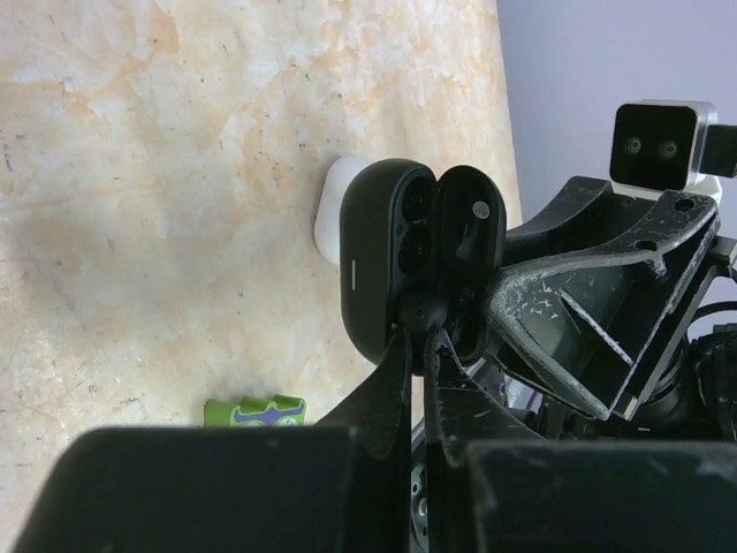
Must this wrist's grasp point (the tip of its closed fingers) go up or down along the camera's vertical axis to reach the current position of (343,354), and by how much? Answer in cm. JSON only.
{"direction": "down", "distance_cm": 3.0}

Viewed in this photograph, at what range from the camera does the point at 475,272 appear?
149mm

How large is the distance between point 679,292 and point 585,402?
0.210 feet

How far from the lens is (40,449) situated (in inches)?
7.25

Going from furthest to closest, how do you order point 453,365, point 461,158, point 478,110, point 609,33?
point 609,33 > point 478,110 > point 461,158 > point 453,365

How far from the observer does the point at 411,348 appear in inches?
5.30

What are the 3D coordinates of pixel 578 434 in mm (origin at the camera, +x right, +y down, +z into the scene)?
(140, 106, 318)

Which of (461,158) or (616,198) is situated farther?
(461,158)

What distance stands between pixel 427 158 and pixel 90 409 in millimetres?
298

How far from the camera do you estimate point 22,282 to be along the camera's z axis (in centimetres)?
18.0

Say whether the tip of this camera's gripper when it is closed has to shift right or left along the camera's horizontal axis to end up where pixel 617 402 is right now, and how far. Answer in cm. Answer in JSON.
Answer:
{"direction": "right", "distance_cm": 8.1}

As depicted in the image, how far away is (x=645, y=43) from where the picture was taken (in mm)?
508

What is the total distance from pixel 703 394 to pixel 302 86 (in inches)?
11.00

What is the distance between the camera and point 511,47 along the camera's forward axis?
582 mm

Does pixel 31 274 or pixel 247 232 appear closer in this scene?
pixel 31 274

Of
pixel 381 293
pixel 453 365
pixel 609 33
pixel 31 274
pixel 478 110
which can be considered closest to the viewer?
pixel 453 365

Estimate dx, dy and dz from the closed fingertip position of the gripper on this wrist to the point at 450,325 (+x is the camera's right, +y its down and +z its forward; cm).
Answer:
(1.0, -0.4, 0.7)

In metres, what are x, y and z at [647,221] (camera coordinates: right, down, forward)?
(0.114, -0.022, 0.191)

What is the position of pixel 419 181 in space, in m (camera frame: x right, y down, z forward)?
(0.015, -0.027, 0.143)

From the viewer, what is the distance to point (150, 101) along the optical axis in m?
0.217

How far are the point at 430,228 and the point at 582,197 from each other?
11.2 cm

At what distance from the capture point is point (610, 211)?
224mm

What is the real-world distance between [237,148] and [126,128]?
0.055 metres

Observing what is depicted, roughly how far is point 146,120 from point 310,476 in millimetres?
215

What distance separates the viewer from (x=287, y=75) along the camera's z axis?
11.01 inches

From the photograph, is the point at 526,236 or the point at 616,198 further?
the point at 616,198

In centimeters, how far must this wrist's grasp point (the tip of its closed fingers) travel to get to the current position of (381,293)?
1.9
